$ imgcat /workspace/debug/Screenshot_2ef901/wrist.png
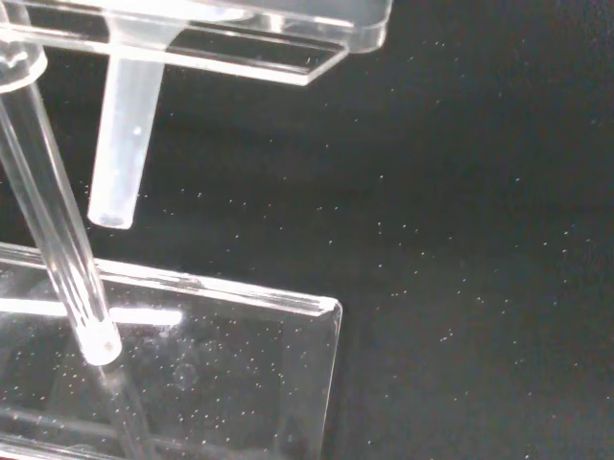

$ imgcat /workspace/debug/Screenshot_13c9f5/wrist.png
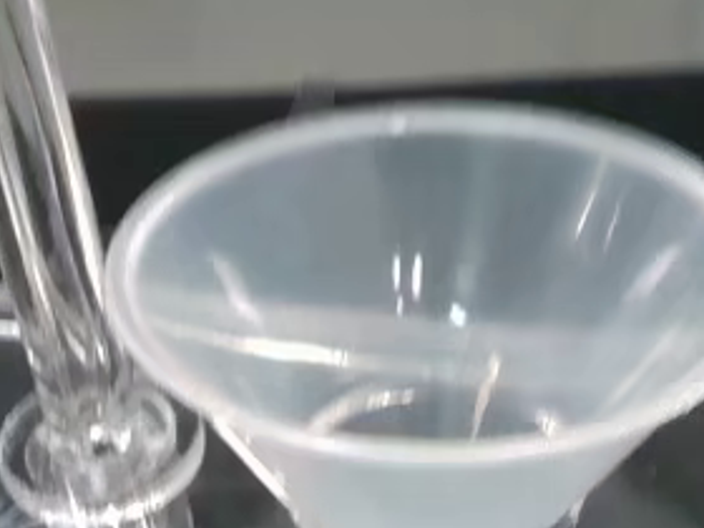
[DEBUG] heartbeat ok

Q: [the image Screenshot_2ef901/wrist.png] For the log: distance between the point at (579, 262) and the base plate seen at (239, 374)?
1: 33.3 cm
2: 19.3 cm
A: 2
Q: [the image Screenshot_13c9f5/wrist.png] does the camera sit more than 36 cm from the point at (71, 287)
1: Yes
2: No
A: 2
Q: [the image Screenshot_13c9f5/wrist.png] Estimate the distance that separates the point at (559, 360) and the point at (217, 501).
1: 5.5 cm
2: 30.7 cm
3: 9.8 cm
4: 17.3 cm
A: 1
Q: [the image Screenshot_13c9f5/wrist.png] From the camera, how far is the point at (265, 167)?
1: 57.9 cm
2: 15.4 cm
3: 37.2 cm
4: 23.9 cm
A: 4
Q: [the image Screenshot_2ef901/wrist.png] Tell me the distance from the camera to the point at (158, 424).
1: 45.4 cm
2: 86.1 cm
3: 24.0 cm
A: 3
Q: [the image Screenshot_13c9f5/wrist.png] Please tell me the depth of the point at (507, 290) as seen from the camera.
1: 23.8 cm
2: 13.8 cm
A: 1
